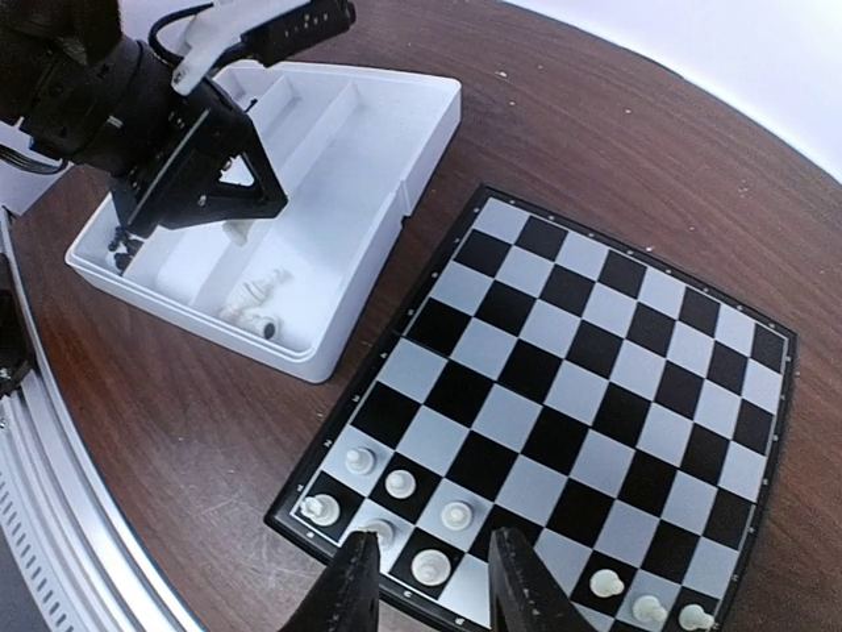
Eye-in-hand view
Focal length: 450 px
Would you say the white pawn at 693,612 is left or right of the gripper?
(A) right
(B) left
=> A
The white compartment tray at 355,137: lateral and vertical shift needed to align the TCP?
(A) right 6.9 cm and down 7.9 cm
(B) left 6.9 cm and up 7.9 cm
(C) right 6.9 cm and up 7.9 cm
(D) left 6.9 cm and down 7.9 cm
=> B
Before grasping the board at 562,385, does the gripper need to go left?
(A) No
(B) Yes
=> A
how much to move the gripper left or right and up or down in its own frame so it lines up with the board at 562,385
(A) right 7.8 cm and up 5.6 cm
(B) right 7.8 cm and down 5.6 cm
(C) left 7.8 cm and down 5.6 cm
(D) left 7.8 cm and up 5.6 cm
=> B
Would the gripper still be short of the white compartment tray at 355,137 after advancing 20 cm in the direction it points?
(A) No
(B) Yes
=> B
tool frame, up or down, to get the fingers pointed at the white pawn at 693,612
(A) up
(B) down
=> B
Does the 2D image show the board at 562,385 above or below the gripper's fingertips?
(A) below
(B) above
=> B
